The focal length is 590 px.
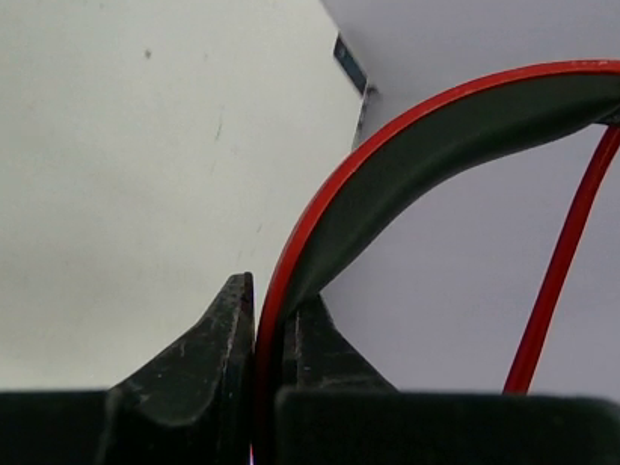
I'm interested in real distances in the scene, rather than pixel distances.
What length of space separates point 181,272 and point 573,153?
1.771 feet

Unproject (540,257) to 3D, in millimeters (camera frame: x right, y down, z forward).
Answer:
(292, 31, 754)

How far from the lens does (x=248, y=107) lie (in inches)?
23.47

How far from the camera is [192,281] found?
1.812 ft

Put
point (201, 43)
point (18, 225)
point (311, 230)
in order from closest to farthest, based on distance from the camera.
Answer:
point (311, 230)
point (18, 225)
point (201, 43)

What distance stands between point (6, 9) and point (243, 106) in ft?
0.841

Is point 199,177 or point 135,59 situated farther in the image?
point 199,177

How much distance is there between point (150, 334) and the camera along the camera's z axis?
1.676 feet

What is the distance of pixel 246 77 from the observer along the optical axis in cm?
58.8

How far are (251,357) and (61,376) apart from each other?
38.1cm

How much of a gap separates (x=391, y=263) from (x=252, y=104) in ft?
1.108

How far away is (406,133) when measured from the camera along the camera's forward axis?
0.405 ft

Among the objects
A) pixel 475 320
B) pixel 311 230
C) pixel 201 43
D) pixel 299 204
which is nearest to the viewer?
pixel 311 230

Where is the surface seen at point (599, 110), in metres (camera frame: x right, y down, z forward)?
(0.064, -0.027, 0.131)

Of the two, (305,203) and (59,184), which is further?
(305,203)

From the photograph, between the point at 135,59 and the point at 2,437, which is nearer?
the point at 2,437

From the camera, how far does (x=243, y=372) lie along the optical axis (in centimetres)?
9.4

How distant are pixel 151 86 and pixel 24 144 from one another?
12.4 centimetres

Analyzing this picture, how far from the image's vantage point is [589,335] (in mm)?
703

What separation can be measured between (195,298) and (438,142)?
460 mm

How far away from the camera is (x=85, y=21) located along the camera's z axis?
41.7 cm

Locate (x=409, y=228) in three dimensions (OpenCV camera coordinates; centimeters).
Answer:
(14.0, -0.6, 84.0)

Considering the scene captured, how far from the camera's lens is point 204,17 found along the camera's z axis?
0.523 meters
